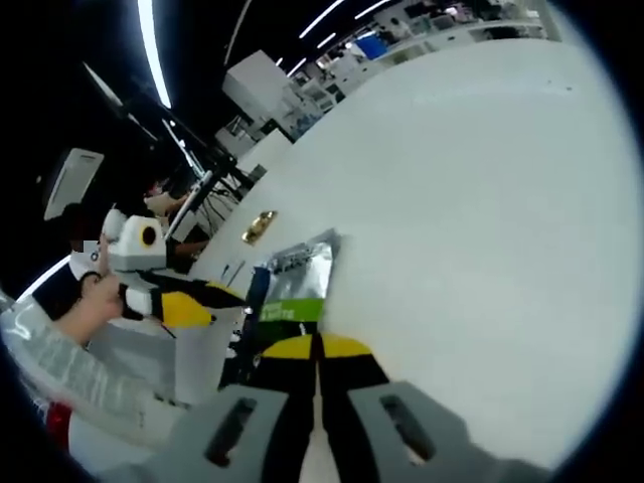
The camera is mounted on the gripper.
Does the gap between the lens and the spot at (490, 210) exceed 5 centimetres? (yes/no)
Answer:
yes
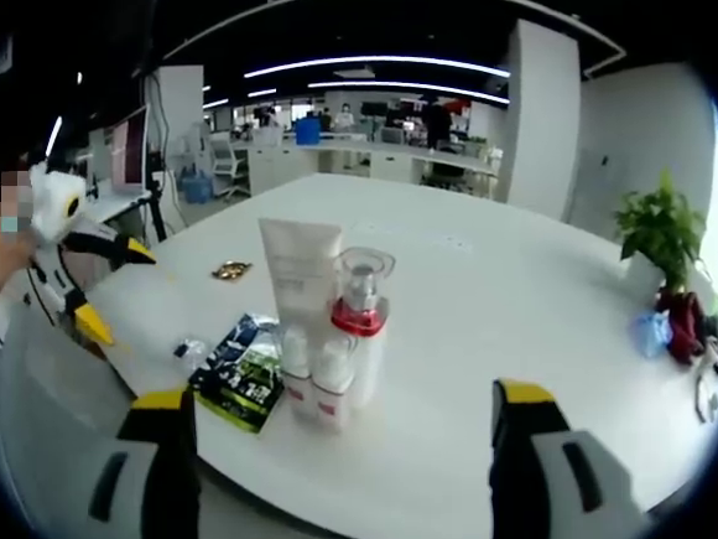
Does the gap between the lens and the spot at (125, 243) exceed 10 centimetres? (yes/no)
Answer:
yes
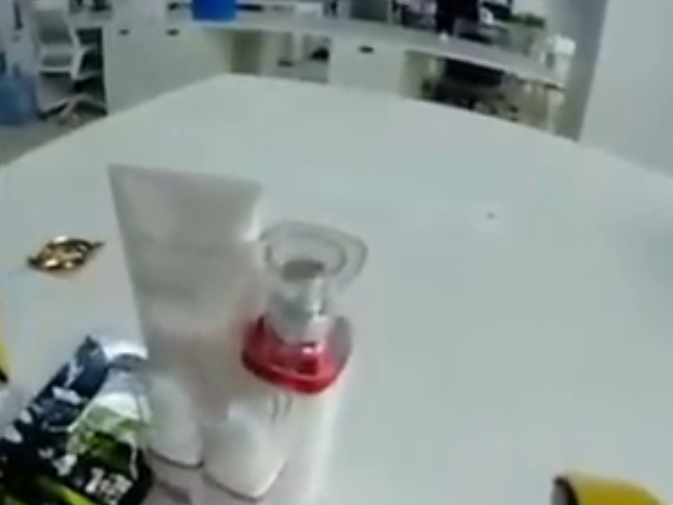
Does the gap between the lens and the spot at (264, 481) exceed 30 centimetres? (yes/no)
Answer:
no
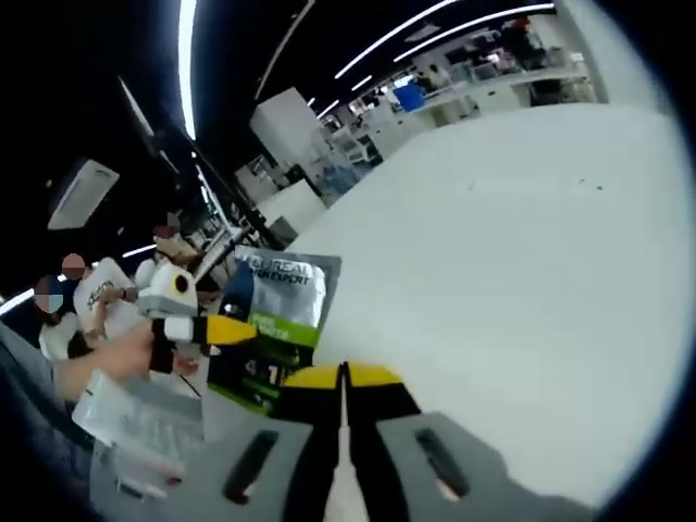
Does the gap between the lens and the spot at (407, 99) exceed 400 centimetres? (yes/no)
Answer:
no
